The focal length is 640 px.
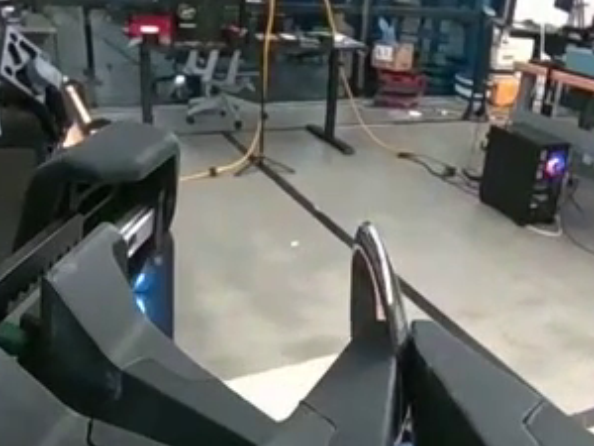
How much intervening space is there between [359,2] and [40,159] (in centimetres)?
493.1

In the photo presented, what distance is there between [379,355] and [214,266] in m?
2.891

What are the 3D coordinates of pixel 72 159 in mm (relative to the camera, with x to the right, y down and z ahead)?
(-57, -16, 172)

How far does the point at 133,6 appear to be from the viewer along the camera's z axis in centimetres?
405.2

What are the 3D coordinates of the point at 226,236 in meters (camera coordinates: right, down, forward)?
(-0.340, 0.070, 3.254)

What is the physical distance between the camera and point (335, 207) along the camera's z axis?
3.701 meters

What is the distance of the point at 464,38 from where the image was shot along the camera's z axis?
228.31 inches

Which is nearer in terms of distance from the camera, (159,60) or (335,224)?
(335,224)

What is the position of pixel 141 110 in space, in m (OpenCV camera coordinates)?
(-1.098, -0.806, 4.756)

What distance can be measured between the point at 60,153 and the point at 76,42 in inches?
197.18

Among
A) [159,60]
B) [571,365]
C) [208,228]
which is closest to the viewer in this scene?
[571,365]

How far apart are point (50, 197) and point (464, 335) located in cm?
247.4

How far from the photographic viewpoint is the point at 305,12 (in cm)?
462.6

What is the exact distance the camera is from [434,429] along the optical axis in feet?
0.276

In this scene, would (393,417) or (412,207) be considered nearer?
(393,417)

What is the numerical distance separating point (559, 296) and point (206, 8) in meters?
2.509

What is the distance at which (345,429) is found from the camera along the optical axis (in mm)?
67

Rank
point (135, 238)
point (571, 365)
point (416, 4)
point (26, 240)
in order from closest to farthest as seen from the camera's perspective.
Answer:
point (26, 240)
point (135, 238)
point (571, 365)
point (416, 4)

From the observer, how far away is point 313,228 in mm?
3381

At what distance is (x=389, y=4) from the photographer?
5.408 meters

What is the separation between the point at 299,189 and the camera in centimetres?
392.5

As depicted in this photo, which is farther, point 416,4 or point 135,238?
point 416,4

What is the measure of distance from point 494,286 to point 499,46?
9.169ft
